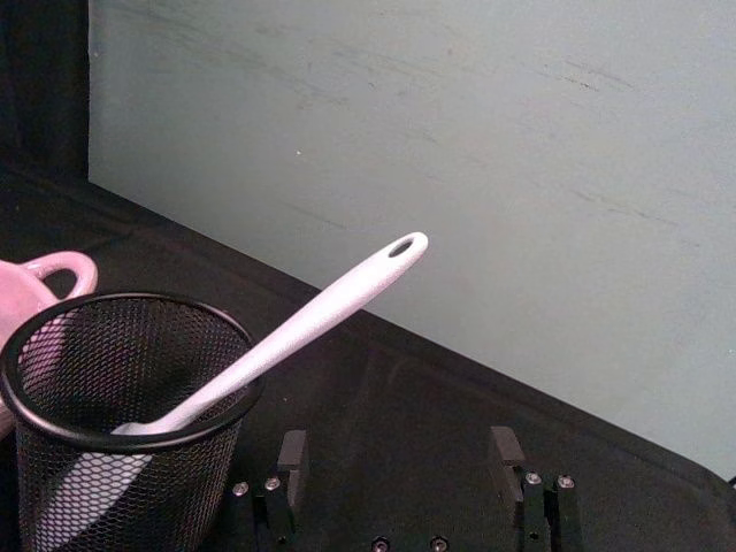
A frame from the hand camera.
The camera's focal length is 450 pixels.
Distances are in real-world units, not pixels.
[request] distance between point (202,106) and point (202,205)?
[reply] 17.5 cm
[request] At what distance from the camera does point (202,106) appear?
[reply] 76.5 cm
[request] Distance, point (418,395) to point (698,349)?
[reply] 54.3 cm
